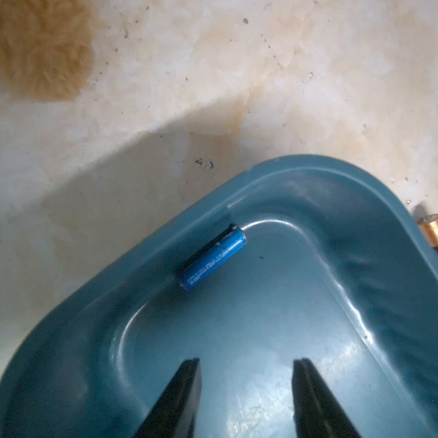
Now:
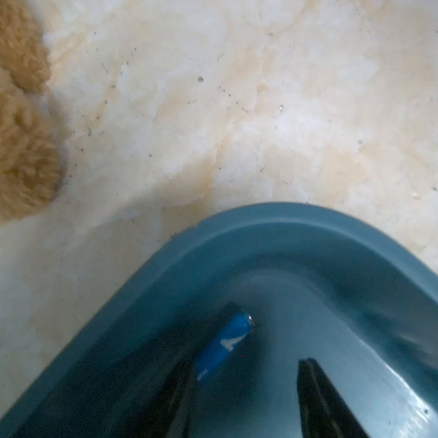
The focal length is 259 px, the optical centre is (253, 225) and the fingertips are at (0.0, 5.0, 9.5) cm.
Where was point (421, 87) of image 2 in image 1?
[417, 96]
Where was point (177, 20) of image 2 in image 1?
out of view
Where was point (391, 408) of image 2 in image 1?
[344, 332]
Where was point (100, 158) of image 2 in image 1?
[135, 64]
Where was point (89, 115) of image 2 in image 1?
[128, 16]
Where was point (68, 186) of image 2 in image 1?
[97, 83]
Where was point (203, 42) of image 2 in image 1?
out of view
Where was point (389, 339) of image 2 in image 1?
[357, 283]
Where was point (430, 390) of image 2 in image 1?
[373, 322]
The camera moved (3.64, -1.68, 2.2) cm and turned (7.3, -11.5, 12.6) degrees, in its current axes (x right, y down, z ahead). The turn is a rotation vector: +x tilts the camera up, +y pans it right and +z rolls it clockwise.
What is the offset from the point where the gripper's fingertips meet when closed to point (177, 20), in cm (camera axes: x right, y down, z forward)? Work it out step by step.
In image 1: out of view, so can't triangulate
Depth by eye ~ 16.4 cm
Right of the camera ~ -4.8 cm
Down from the camera ~ -12.2 cm
From the fingertips = (right, down, depth) - fingertips = (-4.8, -12.2, 16.4) - (0.0, 5.0, 9.5) = (-4.8, -17.2, 6.9) cm
Would the fingertips close on that exact spot? no
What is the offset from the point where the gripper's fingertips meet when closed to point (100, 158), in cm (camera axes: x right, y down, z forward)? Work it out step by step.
In image 1: (135, 64)
Lens distortion: small
Without the rotation = (135, 64) rotated by (-7.3, 11.5, -12.6) degrees = (174, 136)
Disparity in x = 174 - 100 = 74 px
Pixels from centre = 174 - 253 = -79 px
Depth = (focal length * move right - pixels from centre * move ahead) / disparity = (259 * 3.64 - (-79) * 2.2) / 74 = (942.76 - (-173.8)) / 74 = 1116.56 / 74 = 15.1 cm
Right of the camera ~ -9.0 cm
Down from the camera ~ -3.7 cm
From the fingertips = (right, down, depth) - fingertips = (-9.0, -3.7, 15.1) - (0.0, 5.0, 9.5) = (-9.0, -8.7, 5.6) cm
Would the fingertips close on that exact spot? no
